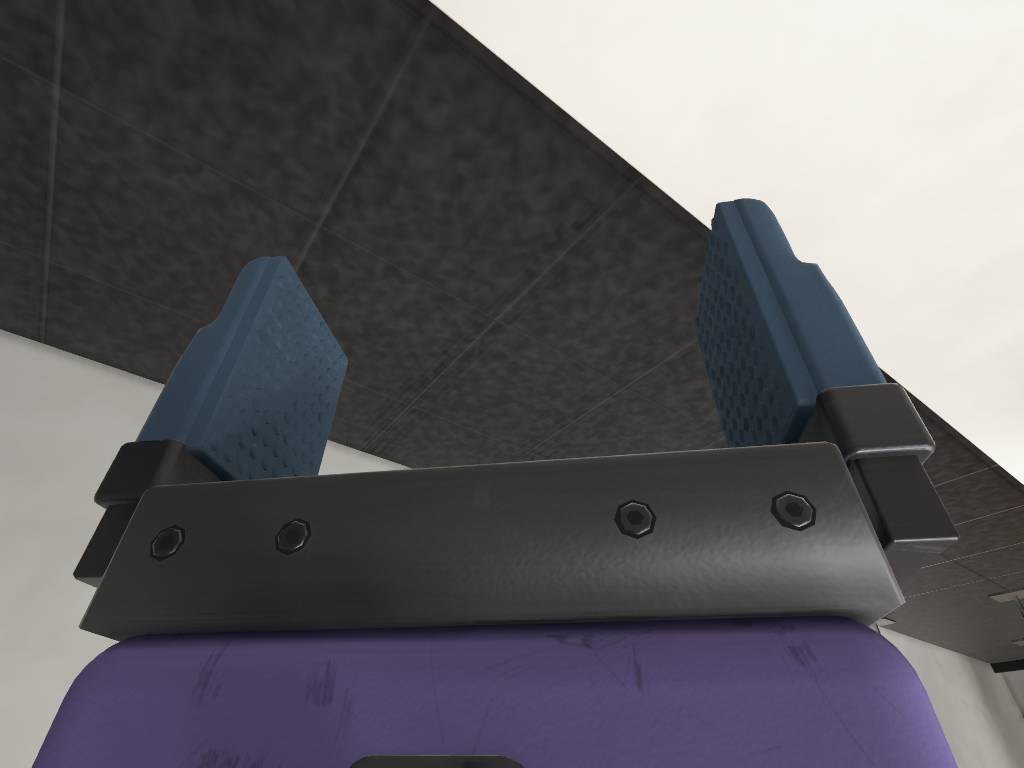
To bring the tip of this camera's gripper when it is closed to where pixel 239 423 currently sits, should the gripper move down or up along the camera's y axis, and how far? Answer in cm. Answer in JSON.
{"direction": "down", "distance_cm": 3.0}

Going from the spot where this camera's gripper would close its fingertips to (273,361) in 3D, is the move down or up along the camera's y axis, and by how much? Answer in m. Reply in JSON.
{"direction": "down", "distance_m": 0.018}

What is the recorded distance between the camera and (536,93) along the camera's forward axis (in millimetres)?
1173

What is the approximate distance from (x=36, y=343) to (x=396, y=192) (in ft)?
4.82

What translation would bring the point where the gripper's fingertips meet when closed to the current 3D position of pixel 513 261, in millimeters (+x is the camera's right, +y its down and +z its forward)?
(7, -336, 1410)

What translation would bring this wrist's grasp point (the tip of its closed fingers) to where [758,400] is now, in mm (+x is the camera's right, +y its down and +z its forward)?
(46, 25, -36)

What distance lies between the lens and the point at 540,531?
6.3 cm

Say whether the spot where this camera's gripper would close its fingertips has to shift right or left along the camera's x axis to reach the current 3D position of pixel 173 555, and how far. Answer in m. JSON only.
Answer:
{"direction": "left", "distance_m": 0.042}

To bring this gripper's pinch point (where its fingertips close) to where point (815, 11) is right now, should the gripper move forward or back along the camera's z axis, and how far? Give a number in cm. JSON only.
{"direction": "forward", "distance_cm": 24.9}

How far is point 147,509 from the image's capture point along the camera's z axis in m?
0.07

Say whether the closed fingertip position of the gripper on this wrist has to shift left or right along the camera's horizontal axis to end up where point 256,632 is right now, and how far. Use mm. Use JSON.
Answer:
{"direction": "left", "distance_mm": 29}

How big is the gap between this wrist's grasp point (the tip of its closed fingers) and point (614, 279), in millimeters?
1521

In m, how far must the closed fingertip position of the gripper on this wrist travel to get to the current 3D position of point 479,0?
0.35

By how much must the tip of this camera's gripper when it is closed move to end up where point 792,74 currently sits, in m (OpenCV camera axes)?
(0.222, -0.220, 0.282)

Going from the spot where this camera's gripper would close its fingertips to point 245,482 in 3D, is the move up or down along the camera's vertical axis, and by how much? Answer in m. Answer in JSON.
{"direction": "down", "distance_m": 0.036}

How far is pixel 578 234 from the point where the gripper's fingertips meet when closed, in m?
1.40

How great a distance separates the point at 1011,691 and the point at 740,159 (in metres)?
8.33

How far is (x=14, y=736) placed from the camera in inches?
53.25

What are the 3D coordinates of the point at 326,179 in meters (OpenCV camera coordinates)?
(-0.473, -0.522, 1.340)

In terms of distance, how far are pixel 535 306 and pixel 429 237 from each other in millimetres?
403
